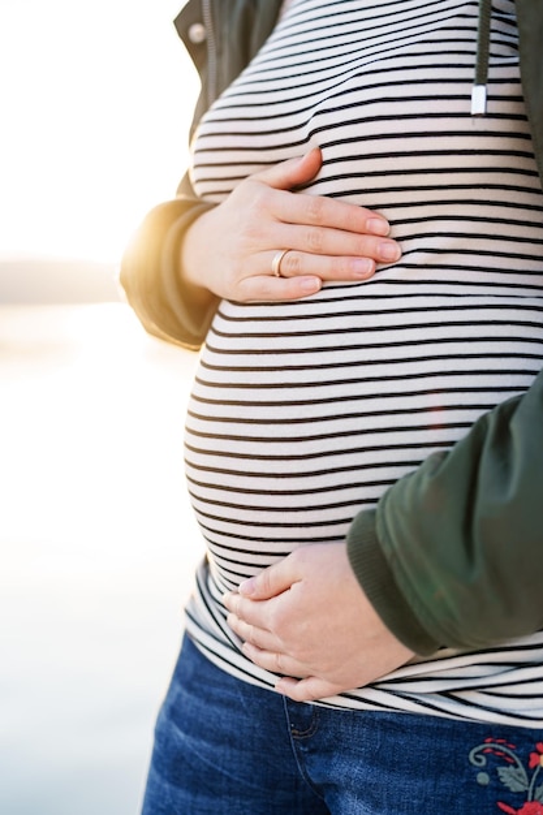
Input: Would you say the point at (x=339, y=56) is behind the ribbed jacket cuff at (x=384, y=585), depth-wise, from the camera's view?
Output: yes
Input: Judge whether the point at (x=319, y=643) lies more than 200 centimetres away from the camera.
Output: no
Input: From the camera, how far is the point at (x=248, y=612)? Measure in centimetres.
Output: 109.4 centimetres
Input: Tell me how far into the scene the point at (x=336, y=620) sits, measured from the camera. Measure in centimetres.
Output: 100.2 centimetres
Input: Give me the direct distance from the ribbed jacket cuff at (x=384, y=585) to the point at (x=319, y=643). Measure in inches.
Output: 3.0 inches
